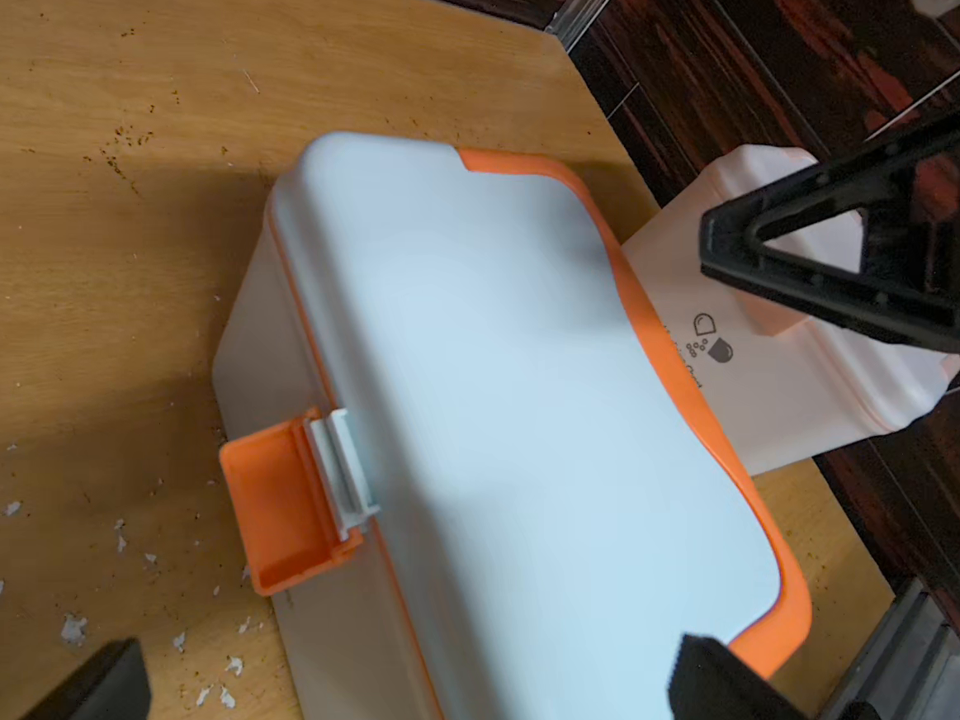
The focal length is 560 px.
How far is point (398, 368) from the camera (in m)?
0.154
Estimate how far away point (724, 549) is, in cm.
18.5
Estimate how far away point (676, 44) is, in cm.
65.8
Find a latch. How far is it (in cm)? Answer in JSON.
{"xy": [281, 509], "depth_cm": 14.7}
